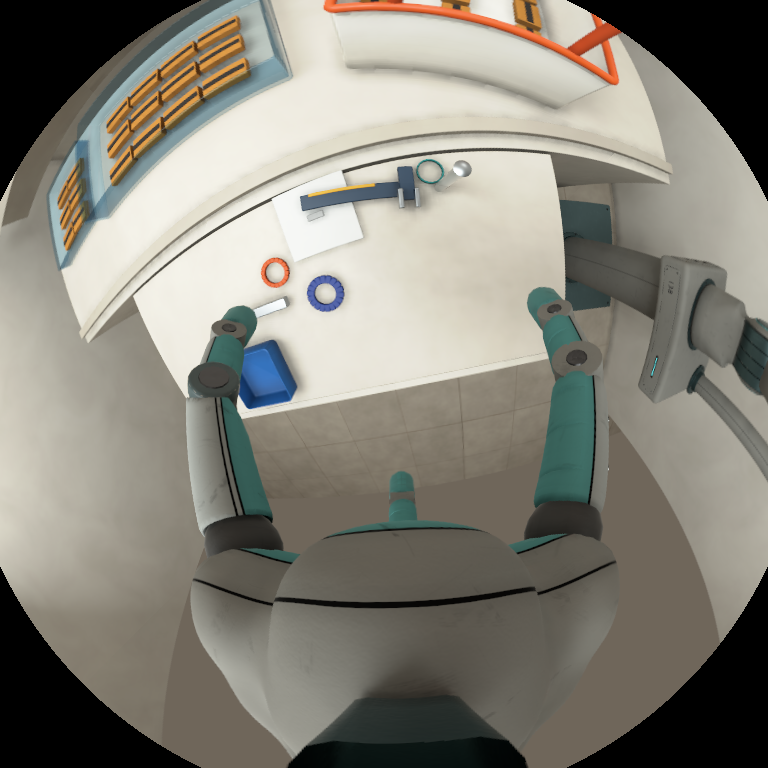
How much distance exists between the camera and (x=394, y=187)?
1.081ft

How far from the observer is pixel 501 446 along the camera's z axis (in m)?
1.71

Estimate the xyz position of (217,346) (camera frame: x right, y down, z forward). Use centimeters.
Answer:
(-7.5, -1.7, 9.8)

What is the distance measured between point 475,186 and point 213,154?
1.628ft

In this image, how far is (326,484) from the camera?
6.507ft

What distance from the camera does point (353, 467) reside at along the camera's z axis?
1.84 meters

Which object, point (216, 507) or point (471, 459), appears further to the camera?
point (471, 459)

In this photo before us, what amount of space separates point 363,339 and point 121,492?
1572 mm

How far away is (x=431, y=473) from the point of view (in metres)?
1.87

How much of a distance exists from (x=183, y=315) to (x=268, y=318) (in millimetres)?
238

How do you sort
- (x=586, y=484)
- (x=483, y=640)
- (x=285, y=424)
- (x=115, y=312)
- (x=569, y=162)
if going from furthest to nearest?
1. (x=285, y=424)
2. (x=115, y=312)
3. (x=569, y=162)
4. (x=586, y=484)
5. (x=483, y=640)

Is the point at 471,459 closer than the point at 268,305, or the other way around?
the point at 268,305

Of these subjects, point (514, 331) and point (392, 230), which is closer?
point (392, 230)

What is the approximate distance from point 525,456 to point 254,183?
2207 mm

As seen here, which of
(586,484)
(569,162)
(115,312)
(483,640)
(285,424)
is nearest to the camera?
(483,640)

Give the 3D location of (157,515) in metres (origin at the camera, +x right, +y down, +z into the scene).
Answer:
(-1.362, 0.791, 0.963)

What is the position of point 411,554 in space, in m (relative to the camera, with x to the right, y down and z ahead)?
(0.003, 0.020, 0.025)

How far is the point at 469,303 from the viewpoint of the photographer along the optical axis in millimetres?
449

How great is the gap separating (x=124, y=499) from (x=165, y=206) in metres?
1.47

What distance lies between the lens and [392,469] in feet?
6.04

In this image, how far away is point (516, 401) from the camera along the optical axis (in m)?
1.48

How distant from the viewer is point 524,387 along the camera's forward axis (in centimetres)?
141.5

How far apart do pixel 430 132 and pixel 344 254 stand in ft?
0.88
